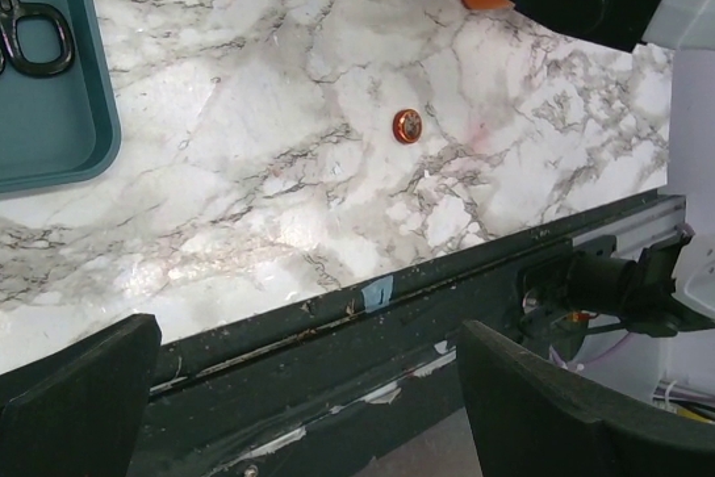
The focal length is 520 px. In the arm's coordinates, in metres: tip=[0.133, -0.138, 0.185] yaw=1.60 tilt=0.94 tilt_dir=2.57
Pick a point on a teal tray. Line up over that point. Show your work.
Teal tray: at (12, 133)
Where the gripper would land: (122, 266)
Gap right in the image ≈ -0.049 m
Gap up in the image ≈ 0.068 m
Image right, in the arm's axes = (cos(yaw), sin(yaw)) = (cos(1.60), sin(1.60)) = (-0.029, 1.000)
Image up, in the arm's axes = (-sin(yaw), cos(yaw)) = (-1.000, -0.029)
Move = gap right × image right + gap up × image up = -0.049 × (-0.029, 1.000) + 0.068 × (-1.000, -0.029) = (-0.067, -0.051) m
Target = tip + move = (0.133, -0.138) + (-0.067, -0.051) = (0.066, -0.189) m
Length of the move = √((-0.067)² + (-0.051)²) = 0.084 m
Lined up before the move (within 0.02 m)? 0.084 ≥ 0.02, so no
